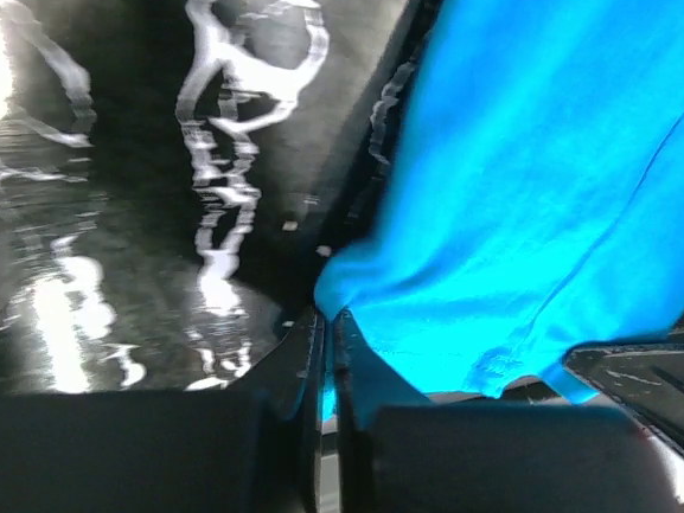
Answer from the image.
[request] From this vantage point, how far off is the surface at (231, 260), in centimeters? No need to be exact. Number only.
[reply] 13
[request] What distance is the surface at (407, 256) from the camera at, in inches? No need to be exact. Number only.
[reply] 5
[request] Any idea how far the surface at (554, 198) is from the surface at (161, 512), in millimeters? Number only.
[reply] 147
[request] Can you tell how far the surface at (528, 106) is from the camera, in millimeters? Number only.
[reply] 122
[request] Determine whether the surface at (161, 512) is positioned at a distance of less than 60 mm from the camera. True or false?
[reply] True
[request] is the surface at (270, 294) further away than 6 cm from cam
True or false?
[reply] True
